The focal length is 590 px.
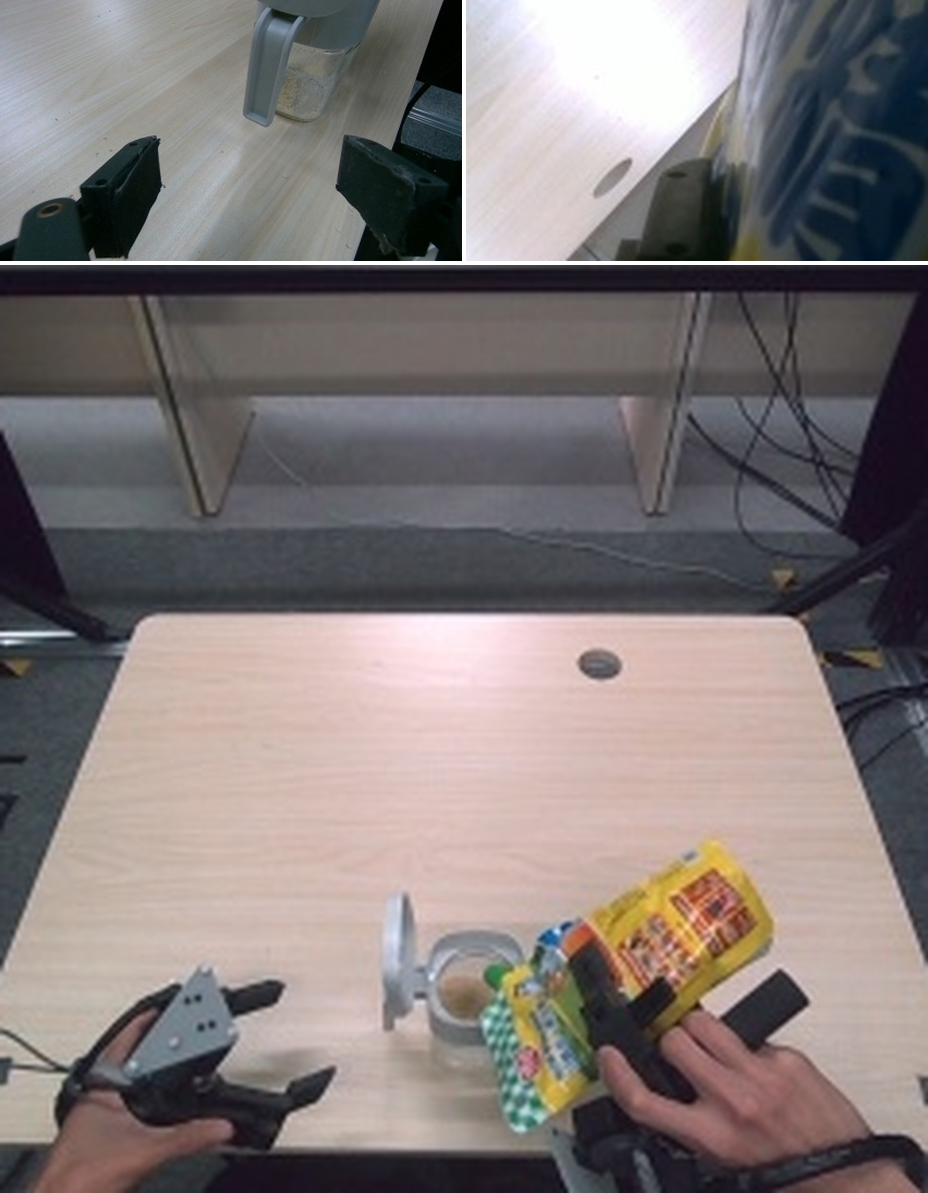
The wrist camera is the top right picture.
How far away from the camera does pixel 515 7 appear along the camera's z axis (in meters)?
0.241

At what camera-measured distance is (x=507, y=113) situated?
28.6cm

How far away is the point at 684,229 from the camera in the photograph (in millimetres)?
100

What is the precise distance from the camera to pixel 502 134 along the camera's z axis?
0.964 feet

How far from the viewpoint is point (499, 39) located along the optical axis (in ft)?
0.810

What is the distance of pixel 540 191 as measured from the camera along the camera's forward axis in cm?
36.7

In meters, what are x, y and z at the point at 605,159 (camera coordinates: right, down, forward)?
(-0.061, 0.020, 0.405)

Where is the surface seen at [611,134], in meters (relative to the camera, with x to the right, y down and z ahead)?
(-0.055, 0.003, 0.384)

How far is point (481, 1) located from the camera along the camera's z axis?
226mm

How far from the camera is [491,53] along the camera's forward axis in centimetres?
24.9

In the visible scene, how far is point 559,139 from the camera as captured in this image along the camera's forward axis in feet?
1.114
